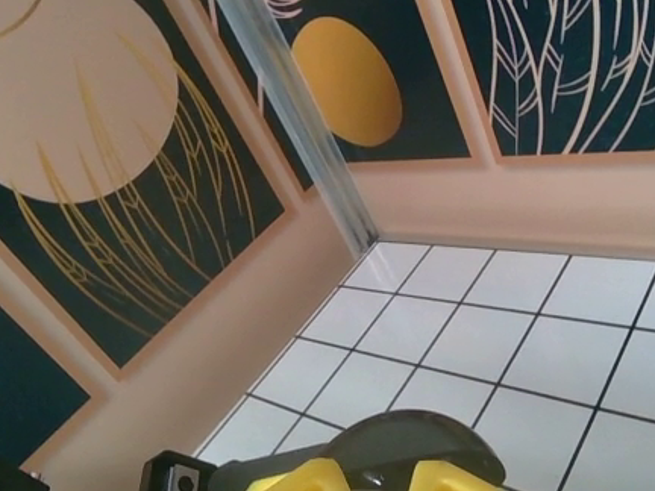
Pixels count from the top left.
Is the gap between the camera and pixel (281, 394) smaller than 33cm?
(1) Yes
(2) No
2
